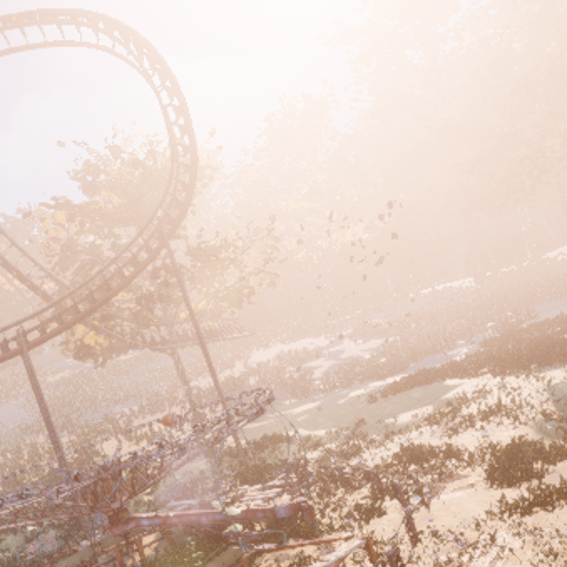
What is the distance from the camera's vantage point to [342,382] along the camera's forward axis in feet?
128

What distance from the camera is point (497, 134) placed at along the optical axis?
5789 cm

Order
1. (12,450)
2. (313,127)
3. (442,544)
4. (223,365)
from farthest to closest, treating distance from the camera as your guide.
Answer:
(313,127) > (223,365) > (12,450) > (442,544)

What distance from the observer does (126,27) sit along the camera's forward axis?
85.3 ft

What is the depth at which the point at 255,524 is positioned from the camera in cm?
1554

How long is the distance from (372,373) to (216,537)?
27615mm

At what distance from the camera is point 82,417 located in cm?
4908

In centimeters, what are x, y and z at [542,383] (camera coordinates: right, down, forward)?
(898, 379, 2020)

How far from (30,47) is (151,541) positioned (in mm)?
23752

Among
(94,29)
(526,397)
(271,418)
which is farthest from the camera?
(271,418)

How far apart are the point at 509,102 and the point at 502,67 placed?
5.52 meters

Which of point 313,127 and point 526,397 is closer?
point 526,397

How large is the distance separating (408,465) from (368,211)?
5258 cm

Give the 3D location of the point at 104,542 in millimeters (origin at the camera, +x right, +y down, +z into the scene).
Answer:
(-5713, 8298, 15334)

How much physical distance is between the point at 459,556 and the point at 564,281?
47.3 m

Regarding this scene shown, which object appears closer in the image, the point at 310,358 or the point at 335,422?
the point at 335,422

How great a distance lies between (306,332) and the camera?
220 ft

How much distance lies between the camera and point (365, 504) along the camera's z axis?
13430mm

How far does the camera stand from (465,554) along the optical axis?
10082mm

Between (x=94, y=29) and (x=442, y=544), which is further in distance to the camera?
(x=94, y=29)

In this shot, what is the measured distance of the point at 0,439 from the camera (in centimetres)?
4626

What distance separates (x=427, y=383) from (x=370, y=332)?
25886 millimetres

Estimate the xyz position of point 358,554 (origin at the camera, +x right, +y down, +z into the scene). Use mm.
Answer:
(1634, 6001, 11283)
